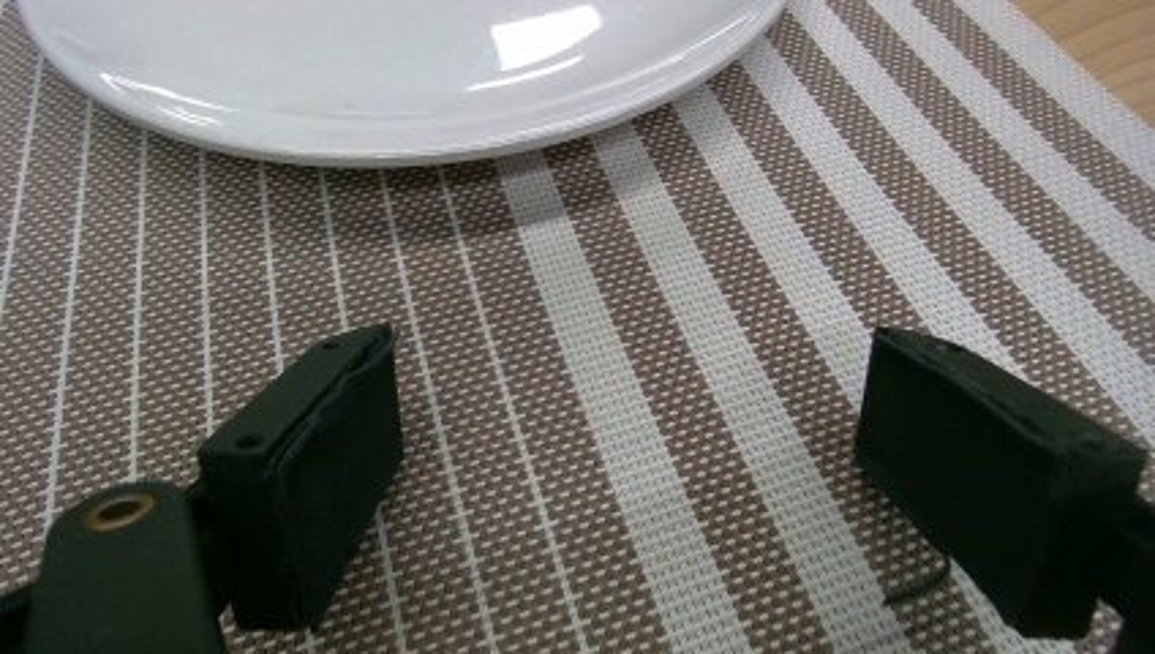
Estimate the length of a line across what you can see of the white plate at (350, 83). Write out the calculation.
Physical span ≈ 12.6 cm
Opposite edges: (74, 83), (695, 83)
Span in pixels = 695 − 74 = 621 px
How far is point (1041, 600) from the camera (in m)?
0.061
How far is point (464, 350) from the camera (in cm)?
11.1
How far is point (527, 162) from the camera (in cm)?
13.4
